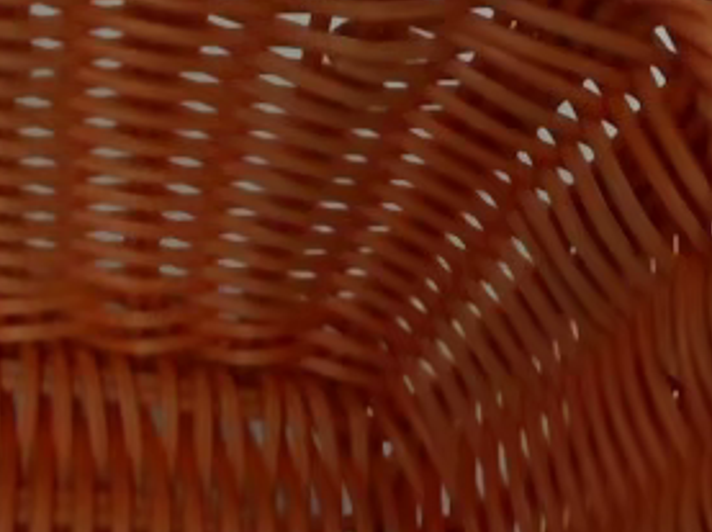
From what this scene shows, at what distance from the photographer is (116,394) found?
25.9 cm

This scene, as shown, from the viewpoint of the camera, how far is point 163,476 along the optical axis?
25.4 cm

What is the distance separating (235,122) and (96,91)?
20mm

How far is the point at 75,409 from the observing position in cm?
25.6

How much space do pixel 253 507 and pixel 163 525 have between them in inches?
0.61

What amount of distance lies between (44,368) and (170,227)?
36 millimetres

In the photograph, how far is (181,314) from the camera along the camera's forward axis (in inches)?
10.14

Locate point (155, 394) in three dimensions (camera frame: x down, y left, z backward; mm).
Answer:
(21, 33, -260)

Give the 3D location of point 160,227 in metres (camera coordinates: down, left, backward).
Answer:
(-0.006, 0.030, -0.242)

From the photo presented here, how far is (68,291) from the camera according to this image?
0.25 meters

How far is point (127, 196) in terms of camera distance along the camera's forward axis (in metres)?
0.24

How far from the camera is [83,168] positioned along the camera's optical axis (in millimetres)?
230

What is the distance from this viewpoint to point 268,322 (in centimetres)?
26.2

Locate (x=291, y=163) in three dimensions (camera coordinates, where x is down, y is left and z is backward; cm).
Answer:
(-1.5, 1.0, -23.0)

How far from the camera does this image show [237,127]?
22.3cm
